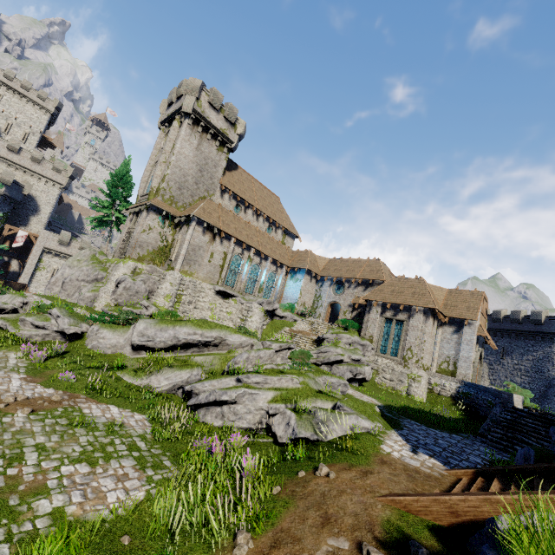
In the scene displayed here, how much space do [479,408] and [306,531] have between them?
19.8 meters

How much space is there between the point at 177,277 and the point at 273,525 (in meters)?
22.4

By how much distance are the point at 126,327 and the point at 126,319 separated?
1022 millimetres

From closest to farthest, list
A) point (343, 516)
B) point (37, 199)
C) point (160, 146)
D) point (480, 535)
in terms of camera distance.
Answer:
point (480, 535), point (343, 516), point (160, 146), point (37, 199)

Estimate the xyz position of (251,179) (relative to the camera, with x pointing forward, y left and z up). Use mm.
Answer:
(39219, 3615, 13910)

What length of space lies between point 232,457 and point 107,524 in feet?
12.6

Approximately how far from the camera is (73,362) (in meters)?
13.6

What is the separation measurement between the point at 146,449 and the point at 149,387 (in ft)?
18.5

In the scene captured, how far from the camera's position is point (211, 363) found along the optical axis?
50.7ft

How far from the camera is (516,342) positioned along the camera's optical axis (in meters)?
39.2

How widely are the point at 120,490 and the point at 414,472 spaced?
7.47 metres

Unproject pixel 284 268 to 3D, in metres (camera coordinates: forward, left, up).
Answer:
(36.47, -0.97, 1.20)

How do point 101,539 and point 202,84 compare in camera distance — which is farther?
point 202,84

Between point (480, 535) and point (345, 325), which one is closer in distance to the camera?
point (480, 535)

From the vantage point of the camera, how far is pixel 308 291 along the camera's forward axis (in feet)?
119

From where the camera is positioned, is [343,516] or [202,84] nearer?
[343,516]

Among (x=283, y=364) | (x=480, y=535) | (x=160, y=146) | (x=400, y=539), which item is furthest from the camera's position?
(x=160, y=146)

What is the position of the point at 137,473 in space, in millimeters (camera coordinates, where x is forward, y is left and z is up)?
(7270, 3669, -5145)

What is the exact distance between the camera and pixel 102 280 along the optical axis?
89.9 ft

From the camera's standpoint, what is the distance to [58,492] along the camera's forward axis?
5973 mm

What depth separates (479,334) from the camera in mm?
24281

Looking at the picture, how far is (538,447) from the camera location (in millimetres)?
8422

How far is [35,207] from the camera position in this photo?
1887 inches
